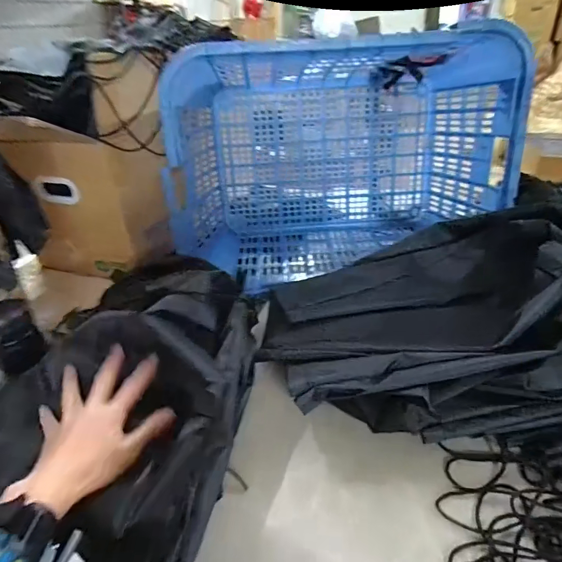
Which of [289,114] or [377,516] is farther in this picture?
[289,114]

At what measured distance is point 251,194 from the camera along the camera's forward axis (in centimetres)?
96.4

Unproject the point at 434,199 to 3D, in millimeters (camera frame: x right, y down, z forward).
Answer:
(350, -185, 948)

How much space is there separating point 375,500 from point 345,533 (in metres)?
0.05

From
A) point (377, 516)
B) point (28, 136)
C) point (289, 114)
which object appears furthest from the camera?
point (289, 114)

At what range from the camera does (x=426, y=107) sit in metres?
0.89

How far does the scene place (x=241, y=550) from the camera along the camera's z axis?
0.40 m

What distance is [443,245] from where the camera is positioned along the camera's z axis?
663mm

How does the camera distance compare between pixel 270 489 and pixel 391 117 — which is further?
pixel 391 117

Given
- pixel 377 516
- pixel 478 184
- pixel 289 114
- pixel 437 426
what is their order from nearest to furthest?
1. pixel 377 516
2. pixel 437 426
3. pixel 478 184
4. pixel 289 114

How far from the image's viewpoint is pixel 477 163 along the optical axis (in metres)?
0.79

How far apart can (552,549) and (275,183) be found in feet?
2.60

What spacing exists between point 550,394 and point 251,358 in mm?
355

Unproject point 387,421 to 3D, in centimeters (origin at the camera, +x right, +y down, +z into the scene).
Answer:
(12.1, 16.1, 47.3)

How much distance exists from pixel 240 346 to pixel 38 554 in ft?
0.92

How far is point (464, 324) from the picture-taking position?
1.741 feet

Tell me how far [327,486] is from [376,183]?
0.70 metres

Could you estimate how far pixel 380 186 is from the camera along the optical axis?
965mm

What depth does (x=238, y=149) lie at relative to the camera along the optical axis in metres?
0.92

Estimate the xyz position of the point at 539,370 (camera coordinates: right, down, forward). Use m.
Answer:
(0.288, 0.100, 0.462)

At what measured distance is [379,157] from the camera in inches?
36.89

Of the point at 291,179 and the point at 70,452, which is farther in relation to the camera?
the point at 291,179

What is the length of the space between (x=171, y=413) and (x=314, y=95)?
2.373 ft
